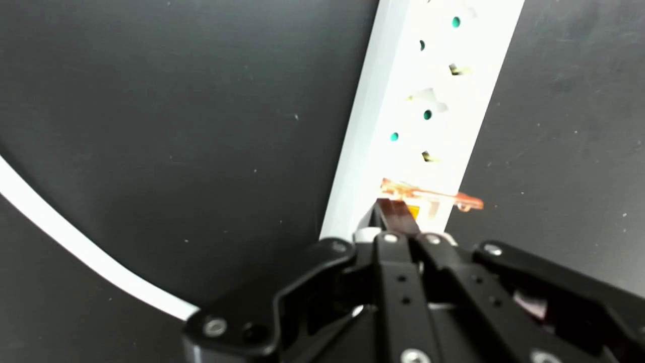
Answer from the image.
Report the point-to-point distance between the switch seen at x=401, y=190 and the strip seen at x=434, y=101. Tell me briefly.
Around 46 mm, point to point.
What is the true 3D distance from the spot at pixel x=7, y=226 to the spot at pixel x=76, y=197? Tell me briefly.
Close to 32 mm.
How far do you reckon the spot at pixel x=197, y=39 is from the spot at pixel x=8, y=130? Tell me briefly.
About 87 mm.
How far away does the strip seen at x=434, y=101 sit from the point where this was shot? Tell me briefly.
It's about 179 mm away.
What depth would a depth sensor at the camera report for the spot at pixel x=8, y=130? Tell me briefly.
156 mm, roughly.
